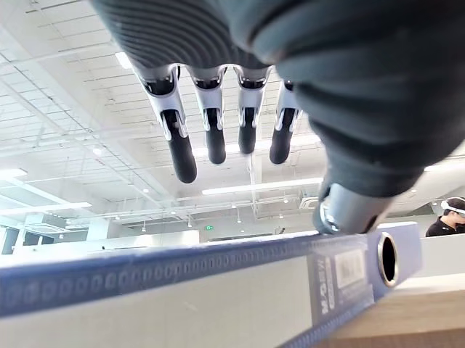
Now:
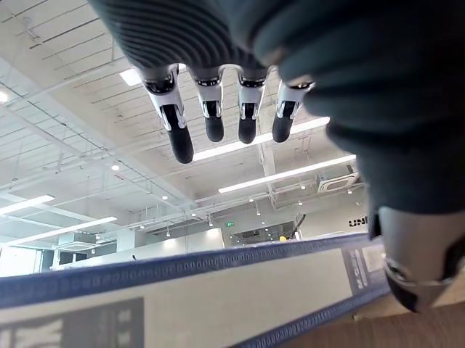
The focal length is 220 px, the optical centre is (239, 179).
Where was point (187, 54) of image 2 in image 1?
on the gripper
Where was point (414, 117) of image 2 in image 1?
on the gripper
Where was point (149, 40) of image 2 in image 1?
on the gripper
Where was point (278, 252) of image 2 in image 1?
moved
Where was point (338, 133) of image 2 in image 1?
on the gripper
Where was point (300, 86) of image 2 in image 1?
hidden
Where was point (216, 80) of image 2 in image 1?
on the gripper
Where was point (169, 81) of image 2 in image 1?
on the gripper
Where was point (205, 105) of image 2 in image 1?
on the gripper
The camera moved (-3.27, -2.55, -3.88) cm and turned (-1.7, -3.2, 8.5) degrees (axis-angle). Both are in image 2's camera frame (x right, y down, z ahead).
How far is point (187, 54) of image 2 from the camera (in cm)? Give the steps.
Same point in image 1: it moves with the camera, so can't triangulate
Depth by eye ≈ 7.1 cm
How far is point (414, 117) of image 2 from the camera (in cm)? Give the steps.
Same point in image 1: it moves with the camera, so can't triangulate
Depth by eye ≈ 4.5 cm
